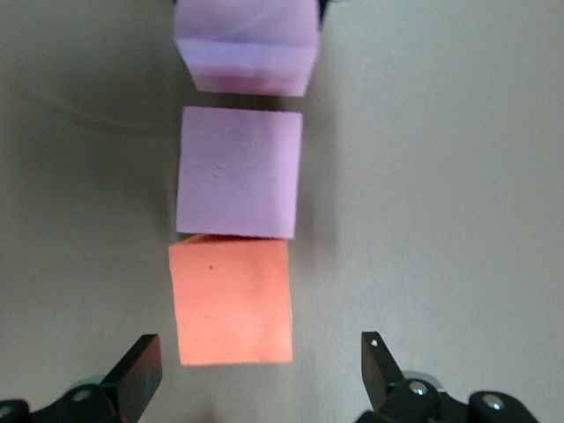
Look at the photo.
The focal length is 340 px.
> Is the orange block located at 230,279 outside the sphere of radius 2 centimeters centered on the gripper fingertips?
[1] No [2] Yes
[2]
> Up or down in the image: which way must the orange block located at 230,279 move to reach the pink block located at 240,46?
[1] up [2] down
[1]
